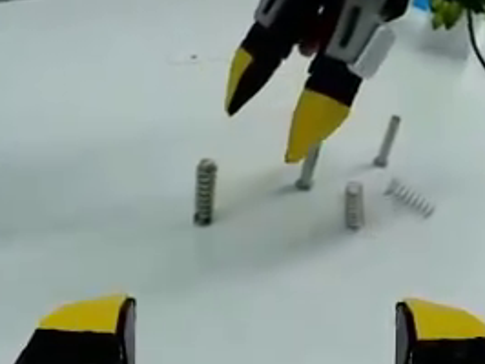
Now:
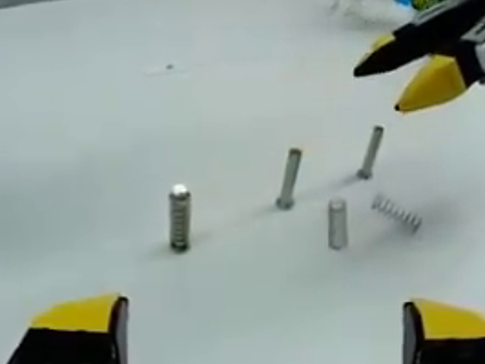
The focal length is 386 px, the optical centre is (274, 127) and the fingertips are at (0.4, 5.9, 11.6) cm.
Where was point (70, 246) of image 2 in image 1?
[91, 221]
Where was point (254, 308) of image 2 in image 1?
[272, 283]
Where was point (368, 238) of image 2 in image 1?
[383, 221]
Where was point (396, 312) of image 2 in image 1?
[391, 309]
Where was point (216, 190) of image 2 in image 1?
[238, 169]
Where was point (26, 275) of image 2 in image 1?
[46, 251]
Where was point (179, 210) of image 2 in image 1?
[205, 183]
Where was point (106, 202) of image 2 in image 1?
[129, 179]
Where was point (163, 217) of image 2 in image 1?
[188, 190]
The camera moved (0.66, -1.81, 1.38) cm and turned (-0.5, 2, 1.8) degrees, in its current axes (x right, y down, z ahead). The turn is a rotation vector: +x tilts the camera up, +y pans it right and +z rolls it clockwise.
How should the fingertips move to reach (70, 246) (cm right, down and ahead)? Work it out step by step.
In image 1: (91, 221)
Lens distortion: too large to triangulate
Estimated depth ≈ 26.5 cm
Right of the camera ≈ -16.2 cm
Down from the camera ≈ 9.4 cm
From the fingertips = (right, down, depth) − fingertips = (-16.2, 9.4, 26.5) − (0.4, 5.9, 11.6) = (-16.6, 3.5, 14.9) cm
Between the fingers? no
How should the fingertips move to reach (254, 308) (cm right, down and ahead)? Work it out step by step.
In image 1: (272, 283)
Lens distortion: too large to triangulate
Estimated depth ≈ 24.8 cm
Right of the camera ≈ -1.4 cm
Down from the camera ≈ 12.6 cm
From the fingertips = (right, down, depth) − fingertips = (-1.4, 12.6, 24.8) − (0.4, 5.9, 11.6) = (-1.8, 6.7, 13.2) cm
Between the fingers? no
